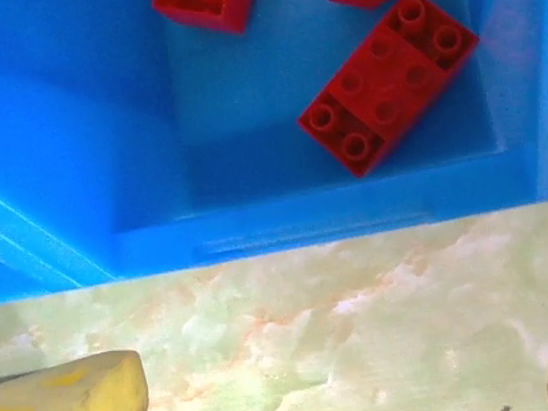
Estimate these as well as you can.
Question: Which side, right or left, should the arm veer to deliberately nudge the red lego at (418,50)?
Answer: right

Question: Which way should the camera pan to bring the red lego at (418,50) to the middle of the frame: left or right?
Answer: right

